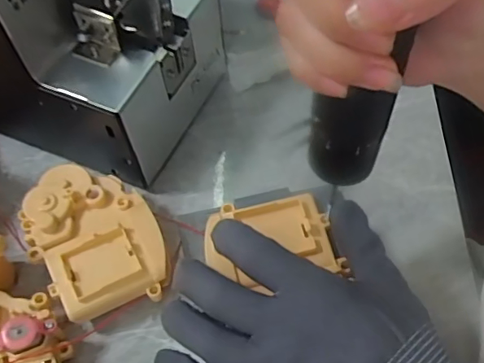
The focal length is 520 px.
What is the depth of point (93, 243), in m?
0.31
